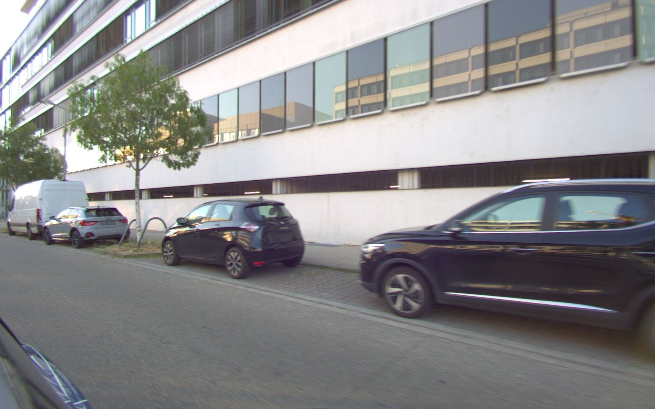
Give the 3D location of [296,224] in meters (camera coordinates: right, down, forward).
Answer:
(-0.54, 0.44, 7.11)

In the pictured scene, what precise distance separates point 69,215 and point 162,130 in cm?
453

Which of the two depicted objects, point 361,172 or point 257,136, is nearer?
point 361,172

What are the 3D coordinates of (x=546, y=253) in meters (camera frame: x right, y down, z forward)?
(2.24, 0.49, 3.40)

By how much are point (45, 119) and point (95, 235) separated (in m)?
27.5

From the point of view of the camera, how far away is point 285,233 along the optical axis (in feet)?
22.5

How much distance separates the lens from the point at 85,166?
27009 millimetres

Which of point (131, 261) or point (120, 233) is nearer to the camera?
point (131, 261)

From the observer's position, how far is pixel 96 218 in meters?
12.0

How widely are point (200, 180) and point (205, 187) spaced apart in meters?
1.58

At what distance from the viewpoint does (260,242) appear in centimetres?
636

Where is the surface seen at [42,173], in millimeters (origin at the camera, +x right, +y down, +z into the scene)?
(-16667, -1716, 20272)

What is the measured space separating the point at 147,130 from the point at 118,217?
3.88 m

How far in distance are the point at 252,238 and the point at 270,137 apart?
24.6 feet

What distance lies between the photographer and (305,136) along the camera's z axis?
39.8 ft

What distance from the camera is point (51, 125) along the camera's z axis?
99.8 ft

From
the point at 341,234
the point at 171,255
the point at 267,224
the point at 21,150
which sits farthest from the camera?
the point at 21,150

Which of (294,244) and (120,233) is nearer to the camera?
(294,244)

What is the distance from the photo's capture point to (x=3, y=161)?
63.1 ft

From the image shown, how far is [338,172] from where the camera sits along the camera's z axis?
36.8 ft

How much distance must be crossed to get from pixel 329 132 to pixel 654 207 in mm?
9197

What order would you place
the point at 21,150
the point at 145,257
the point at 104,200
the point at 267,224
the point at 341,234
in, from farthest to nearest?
the point at 104,200 → the point at 21,150 → the point at 341,234 → the point at 145,257 → the point at 267,224

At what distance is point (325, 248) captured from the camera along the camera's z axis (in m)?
10.2
